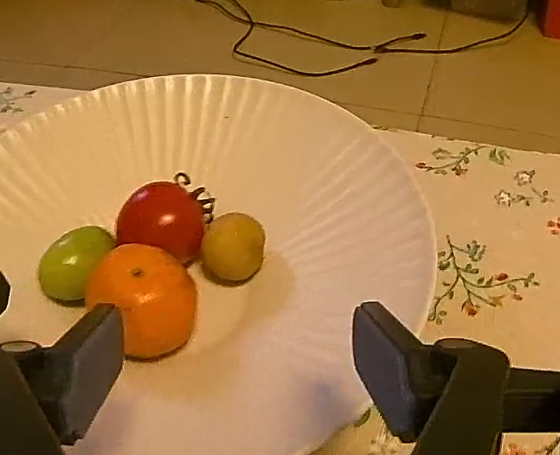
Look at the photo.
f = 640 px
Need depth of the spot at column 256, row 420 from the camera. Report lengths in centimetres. 19.8
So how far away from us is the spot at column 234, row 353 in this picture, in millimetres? 237
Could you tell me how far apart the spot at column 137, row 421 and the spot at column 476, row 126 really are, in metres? 0.752
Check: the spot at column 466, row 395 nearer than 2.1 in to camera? no
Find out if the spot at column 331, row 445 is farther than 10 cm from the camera yes
